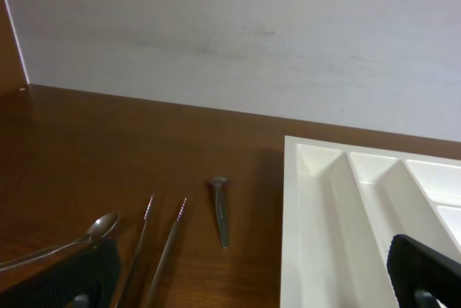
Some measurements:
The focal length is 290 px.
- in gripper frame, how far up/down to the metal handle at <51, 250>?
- Down 13.5 centimeters.
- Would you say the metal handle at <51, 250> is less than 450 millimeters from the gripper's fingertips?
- Yes.
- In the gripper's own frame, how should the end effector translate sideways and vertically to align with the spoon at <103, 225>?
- Left 16.5 centimeters; down 13.5 centimeters.
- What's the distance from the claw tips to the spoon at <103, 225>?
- 27.2 centimeters.
